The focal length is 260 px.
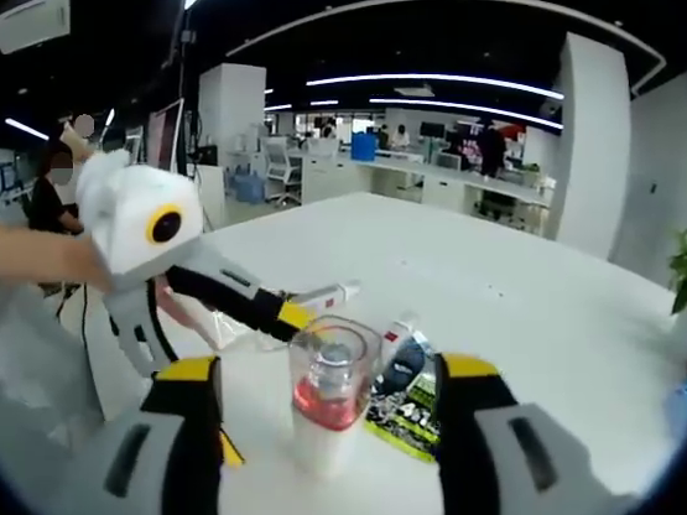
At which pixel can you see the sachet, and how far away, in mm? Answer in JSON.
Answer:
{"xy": [412, 398], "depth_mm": 250}

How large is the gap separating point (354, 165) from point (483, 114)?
12.426ft

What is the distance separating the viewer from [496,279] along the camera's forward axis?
0.505 meters

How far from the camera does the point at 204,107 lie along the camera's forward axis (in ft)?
12.263

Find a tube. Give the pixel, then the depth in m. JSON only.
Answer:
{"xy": [319, 298], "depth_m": 0.382}

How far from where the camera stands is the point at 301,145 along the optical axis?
135.86 inches

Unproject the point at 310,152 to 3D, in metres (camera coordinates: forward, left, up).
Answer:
(3.105, 0.418, 1.331)

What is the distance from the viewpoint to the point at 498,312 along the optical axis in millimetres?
397

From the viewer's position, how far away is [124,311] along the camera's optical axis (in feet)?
0.376

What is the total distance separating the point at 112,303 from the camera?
0.366ft

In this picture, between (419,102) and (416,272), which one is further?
(419,102)

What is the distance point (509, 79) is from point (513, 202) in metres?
2.335

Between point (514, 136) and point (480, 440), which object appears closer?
point (480, 440)

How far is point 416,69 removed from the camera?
11.968 ft

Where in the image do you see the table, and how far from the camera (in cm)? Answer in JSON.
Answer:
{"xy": [530, 317], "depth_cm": 37.6}

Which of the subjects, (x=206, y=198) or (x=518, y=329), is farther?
(x=206, y=198)

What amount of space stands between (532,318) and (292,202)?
345.9 cm

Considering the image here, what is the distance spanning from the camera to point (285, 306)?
18.5 centimetres

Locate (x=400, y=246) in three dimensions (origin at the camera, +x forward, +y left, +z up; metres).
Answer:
(0.638, -0.142, 0.025)

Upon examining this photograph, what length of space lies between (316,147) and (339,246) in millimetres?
2757
